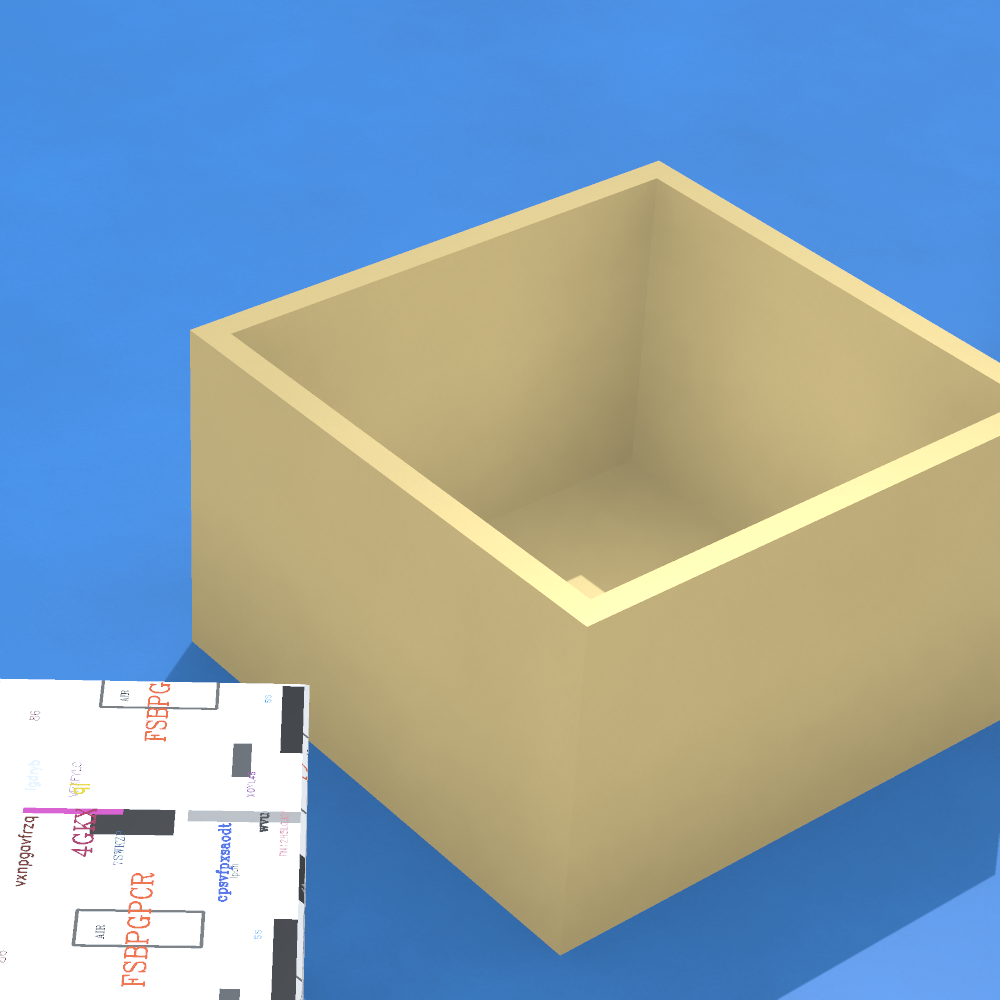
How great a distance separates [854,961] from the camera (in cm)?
52.7

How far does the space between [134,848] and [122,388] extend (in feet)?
0.741

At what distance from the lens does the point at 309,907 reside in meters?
0.531

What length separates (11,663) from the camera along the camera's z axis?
0.582 metres

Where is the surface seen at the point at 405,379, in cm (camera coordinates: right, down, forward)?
(-1.8, -2.3, 58.7)

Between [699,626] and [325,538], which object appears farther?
[325,538]

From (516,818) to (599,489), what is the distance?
5.02 inches

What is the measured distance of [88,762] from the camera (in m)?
0.466

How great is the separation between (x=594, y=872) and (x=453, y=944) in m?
0.027

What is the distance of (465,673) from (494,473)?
105mm

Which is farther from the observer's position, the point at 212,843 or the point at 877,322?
the point at 877,322

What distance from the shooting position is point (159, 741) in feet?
1.544

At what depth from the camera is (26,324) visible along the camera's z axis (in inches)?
26.82

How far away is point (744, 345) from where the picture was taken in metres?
0.603

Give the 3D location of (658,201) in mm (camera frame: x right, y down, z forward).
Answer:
(31, -58, 608)

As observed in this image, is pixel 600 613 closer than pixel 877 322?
Yes

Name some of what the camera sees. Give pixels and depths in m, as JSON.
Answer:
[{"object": "bin", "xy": [609, 464], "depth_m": 0.639}]

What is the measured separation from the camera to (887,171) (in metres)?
0.759
